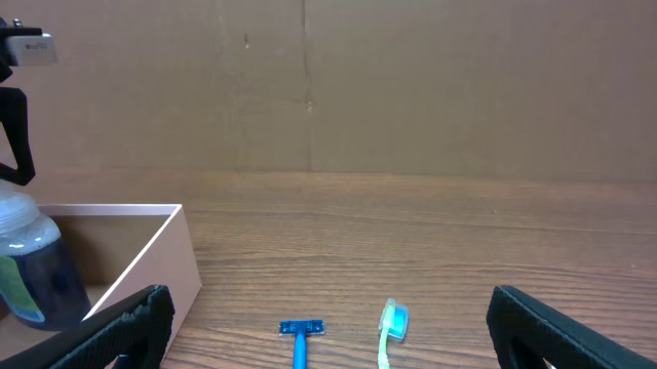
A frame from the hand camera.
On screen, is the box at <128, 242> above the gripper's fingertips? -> Yes.
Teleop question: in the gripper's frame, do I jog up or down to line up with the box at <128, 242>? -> You'd move down.
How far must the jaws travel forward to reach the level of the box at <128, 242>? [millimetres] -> About 209 mm.
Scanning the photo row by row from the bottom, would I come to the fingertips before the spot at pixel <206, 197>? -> Yes.
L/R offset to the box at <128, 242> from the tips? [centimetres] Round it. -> Best guess: 20 cm left.
